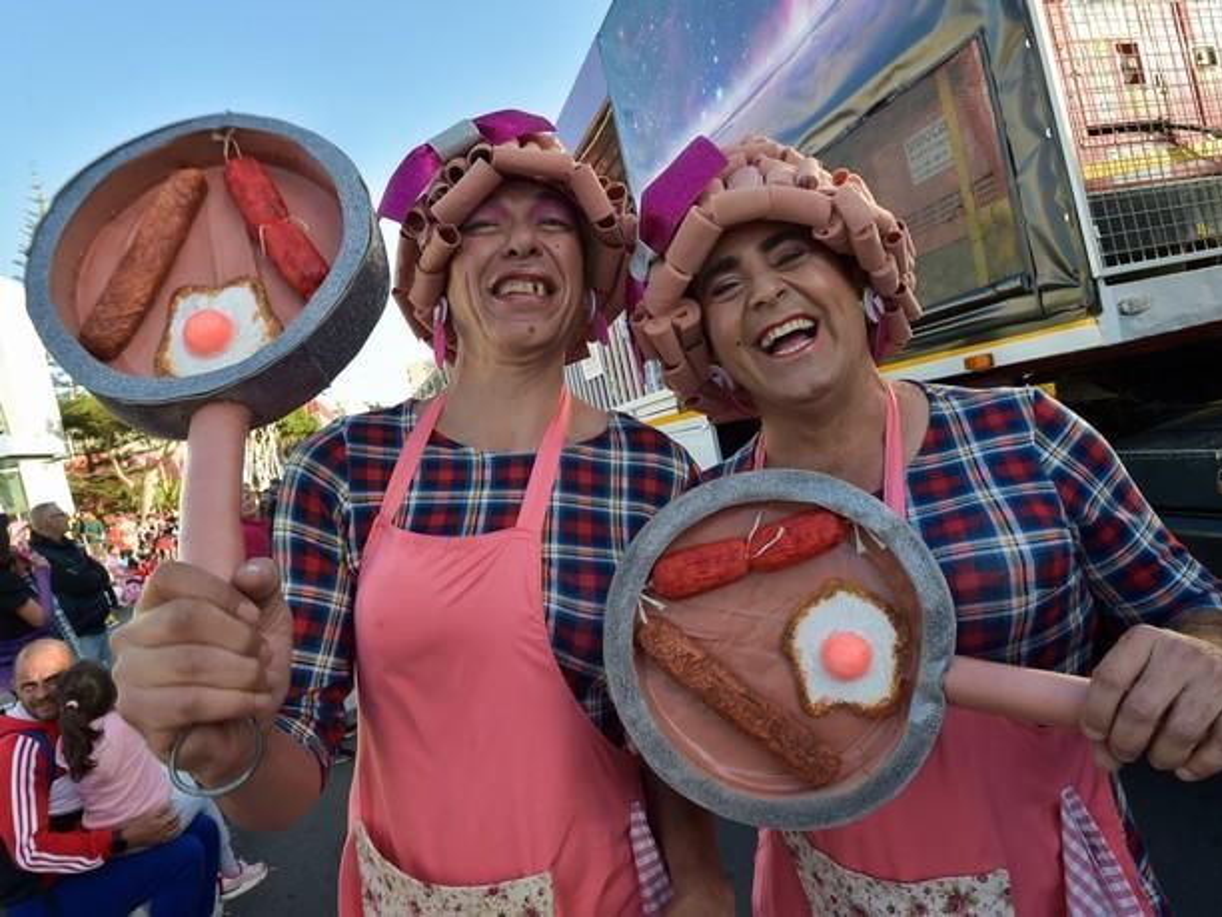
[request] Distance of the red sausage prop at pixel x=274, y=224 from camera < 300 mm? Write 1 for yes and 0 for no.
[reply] 0
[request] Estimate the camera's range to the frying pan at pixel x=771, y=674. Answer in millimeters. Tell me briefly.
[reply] It's 669 mm away.
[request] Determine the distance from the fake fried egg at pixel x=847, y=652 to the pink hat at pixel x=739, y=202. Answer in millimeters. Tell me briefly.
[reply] Looks like 344 mm.
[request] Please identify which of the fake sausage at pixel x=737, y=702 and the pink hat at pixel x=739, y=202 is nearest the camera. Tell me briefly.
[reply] Going with the fake sausage.
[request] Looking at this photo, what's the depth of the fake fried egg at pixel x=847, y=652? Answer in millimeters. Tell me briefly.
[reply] 648 mm from the camera.
